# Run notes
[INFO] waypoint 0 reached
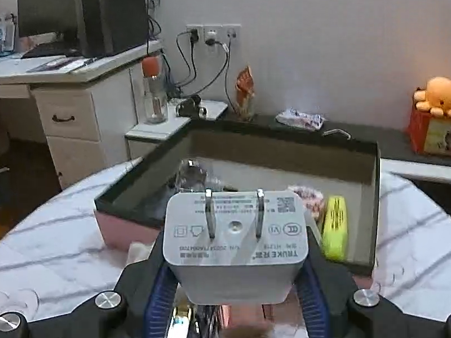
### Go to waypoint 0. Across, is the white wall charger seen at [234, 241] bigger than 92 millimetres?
No.

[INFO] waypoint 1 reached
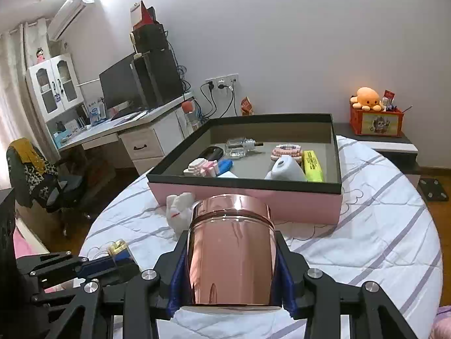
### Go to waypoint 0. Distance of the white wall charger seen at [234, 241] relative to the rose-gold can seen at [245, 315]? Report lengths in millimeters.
160

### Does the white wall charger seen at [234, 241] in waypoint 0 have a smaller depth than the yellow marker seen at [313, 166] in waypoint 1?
Yes.

